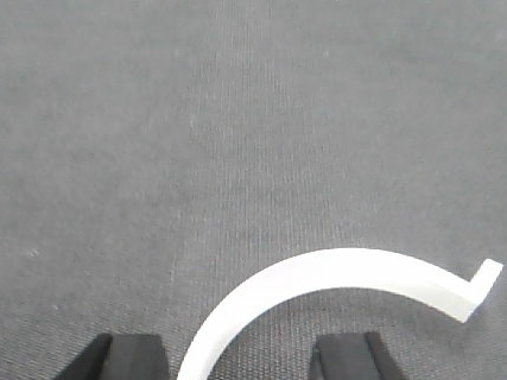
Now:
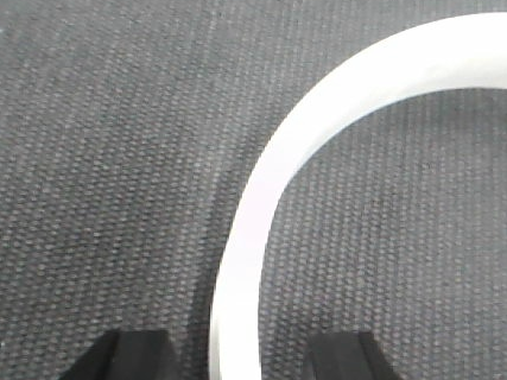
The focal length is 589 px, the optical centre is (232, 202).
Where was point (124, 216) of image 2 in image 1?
out of view
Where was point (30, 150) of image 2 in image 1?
hidden
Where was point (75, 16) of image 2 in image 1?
[96, 289]
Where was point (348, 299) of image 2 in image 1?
out of view
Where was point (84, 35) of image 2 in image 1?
[102, 298]
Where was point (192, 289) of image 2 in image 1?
out of view
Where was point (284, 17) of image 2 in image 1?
[212, 265]
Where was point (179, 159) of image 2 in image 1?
hidden
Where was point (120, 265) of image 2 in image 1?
out of view
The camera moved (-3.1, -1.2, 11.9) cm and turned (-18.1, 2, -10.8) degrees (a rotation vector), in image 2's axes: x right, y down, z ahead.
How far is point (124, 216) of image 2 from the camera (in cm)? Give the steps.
Match in image 1: out of view, so can't triangulate
Estimated depth ≈ 13.8 cm
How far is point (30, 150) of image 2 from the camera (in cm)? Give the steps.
Match in image 1: hidden, so can't triangulate
Estimated depth ≈ 14.0 cm
